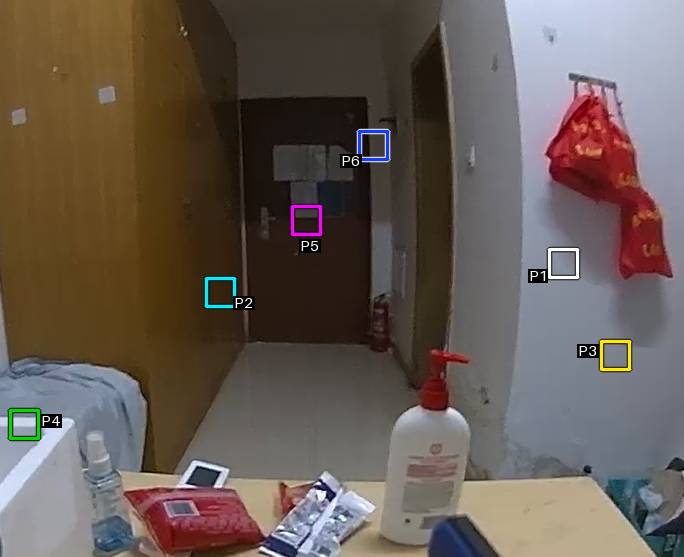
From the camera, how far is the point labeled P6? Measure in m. 4.1 metres.
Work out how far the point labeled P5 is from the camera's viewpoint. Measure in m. 4.2 metres.
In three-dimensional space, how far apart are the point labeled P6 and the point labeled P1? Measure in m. 2.8 metres.
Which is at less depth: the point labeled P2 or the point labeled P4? The point labeled P4.
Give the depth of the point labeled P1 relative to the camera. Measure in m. 1.6 metres.
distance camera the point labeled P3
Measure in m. 1.7 metres.
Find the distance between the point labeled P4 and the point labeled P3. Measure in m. 1.8 metres.
